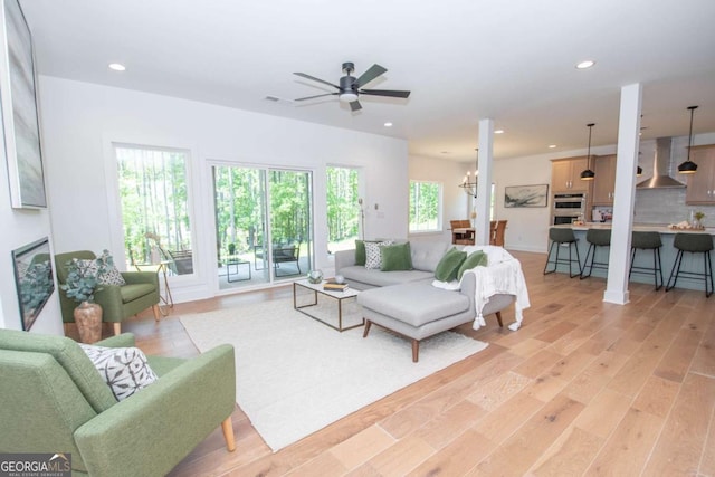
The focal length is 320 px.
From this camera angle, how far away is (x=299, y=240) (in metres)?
5.67

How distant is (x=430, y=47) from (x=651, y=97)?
364 centimetres

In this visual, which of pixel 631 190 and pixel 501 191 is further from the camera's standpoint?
pixel 501 191

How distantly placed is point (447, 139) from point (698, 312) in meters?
4.82

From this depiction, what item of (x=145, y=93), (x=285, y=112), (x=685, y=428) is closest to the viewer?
(x=685, y=428)

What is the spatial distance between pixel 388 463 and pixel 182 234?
4.13 meters

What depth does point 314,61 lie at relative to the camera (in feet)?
10.6

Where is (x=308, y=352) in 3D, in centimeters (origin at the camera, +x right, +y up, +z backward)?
(-43, -102, -284)

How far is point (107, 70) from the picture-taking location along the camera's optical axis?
134 inches

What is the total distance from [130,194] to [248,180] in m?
1.56

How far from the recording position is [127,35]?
2.70 metres

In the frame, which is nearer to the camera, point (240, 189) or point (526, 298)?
point (526, 298)

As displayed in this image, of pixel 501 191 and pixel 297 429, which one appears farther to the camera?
pixel 501 191

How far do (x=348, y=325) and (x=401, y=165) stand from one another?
4495 millimetres

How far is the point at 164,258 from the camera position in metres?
4.39

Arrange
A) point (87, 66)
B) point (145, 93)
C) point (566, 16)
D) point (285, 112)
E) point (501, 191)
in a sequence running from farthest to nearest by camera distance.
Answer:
point (501, 191) → point (285, 112) → point (145, 93) → point (87, 66) → point (566, 16)

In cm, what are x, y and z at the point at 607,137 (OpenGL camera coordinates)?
(533, 215, -679)

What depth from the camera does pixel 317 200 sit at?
570 cm

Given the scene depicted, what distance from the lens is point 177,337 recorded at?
323 cm

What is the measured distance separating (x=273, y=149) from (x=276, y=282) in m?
2.20

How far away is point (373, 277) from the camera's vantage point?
3969 mm

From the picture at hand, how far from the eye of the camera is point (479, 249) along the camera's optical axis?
3.46 m

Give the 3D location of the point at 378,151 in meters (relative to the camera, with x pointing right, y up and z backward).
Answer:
(0.43, 1.80, -6.57)
